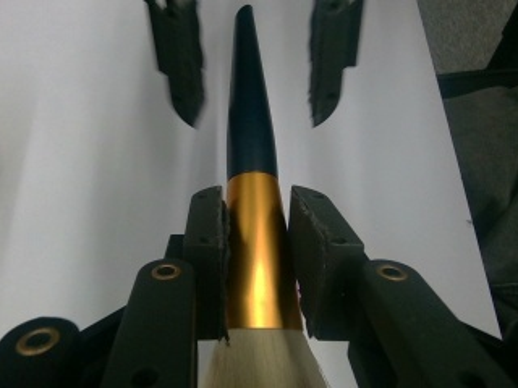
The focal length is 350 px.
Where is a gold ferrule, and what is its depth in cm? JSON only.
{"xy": [263, 307], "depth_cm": 7.9}
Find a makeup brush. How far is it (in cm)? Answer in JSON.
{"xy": [263, 359], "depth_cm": 7.2}
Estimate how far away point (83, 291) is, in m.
0.207
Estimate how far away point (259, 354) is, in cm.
7.3
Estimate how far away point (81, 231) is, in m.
0.219
